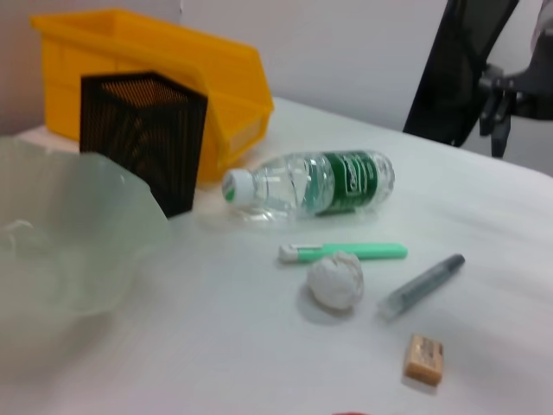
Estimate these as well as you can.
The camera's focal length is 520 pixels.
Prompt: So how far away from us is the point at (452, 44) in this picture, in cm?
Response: 206.7 cm

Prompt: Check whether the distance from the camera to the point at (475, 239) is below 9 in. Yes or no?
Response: no

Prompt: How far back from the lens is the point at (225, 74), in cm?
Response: 59.5 cm

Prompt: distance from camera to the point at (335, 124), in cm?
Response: 78.9 cm

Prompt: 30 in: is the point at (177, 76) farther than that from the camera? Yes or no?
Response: no

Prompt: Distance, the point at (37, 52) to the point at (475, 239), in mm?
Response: 506 mm

